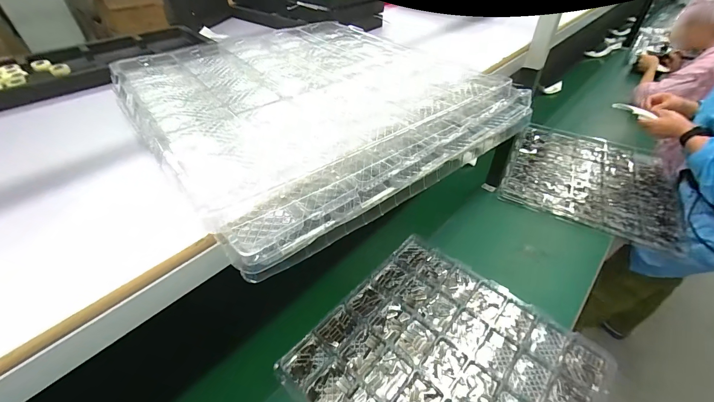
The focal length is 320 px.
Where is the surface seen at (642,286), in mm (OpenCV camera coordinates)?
(1086, 327, 1227)

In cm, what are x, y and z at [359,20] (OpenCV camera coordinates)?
(0.7, -51.5, 92.0)

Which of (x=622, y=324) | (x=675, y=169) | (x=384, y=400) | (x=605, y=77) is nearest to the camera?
(x=384, y=400)

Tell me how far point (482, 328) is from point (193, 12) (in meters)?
1.130

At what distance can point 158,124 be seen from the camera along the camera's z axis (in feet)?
1.438

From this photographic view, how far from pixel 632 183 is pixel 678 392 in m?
0.997

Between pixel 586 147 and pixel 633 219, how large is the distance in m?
0.386

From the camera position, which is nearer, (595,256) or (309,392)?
(309,392)

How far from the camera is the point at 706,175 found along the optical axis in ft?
2.849

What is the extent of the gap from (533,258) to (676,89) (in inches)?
48.87

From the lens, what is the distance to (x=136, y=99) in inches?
18.98

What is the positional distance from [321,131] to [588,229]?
35.40 inches

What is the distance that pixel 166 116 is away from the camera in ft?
1.506

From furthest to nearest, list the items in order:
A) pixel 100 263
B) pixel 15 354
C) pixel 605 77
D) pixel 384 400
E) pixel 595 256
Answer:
pixel 605 77 > pixel 595 256 > pixel 384 400 > pixel 100 263 > pixel 15 354

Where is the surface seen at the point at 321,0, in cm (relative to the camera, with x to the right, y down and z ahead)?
(-9.6, -54.9, 88.2)

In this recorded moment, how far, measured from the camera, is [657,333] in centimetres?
147.2

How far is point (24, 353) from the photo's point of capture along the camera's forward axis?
260 millimetres

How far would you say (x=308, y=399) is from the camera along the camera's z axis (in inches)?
24.46

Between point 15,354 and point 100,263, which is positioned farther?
point 100,263

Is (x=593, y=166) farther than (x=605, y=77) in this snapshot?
No

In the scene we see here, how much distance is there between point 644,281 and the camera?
3.996ft

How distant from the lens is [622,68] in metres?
1.995

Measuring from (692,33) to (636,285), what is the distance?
1233 millimetres
